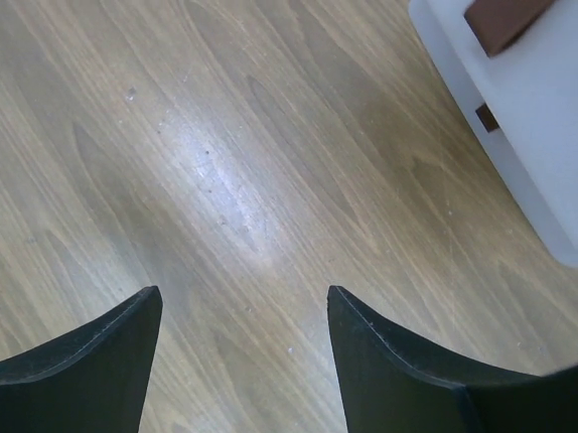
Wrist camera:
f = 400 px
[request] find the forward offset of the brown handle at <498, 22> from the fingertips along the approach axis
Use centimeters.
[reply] 6.8 cm.
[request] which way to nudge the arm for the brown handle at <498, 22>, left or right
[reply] Right.
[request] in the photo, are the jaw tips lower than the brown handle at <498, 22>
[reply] Yes.
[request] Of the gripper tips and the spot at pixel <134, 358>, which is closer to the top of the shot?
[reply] The gripper tips.
